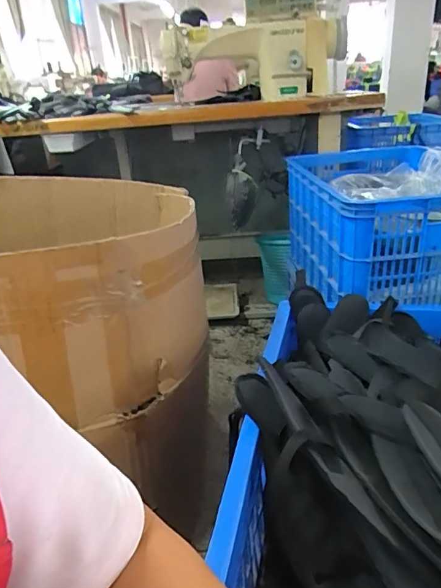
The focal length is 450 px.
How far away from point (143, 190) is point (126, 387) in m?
0.530

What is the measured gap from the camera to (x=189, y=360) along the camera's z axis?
0.784 metres

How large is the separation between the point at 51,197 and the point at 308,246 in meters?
0.646

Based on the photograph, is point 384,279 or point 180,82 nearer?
point 384,279

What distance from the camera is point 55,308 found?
58.6cm

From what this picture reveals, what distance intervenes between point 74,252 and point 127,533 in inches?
14.88

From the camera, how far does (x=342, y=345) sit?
2.606 feet

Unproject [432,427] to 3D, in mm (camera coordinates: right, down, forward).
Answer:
(275, 173, 577)

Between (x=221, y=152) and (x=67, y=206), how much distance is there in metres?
0.830

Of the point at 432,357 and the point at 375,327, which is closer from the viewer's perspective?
the point at 432,357

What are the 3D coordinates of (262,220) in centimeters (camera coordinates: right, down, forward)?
(17.0, -29.9, 183.6)

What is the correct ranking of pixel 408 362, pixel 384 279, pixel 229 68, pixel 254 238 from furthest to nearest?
1. pixel 229 68
2. pixel 254 238
3. pixel 384 279
4. pixel 408 362

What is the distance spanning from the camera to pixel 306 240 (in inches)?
46.68

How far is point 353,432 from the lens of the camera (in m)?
0.595

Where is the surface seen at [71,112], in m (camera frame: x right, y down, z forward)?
(-0.460, -0.560, 1.406)

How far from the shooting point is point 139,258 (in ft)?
2.123

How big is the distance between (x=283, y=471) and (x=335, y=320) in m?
0.354

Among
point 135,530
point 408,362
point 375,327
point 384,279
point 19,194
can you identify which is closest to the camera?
point 135,530

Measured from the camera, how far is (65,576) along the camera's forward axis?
0.272 meters

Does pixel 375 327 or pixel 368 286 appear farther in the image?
pixel 368 286

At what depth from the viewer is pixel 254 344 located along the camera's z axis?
1532 mm

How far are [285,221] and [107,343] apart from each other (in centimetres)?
130.0

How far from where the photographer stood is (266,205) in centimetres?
179.7
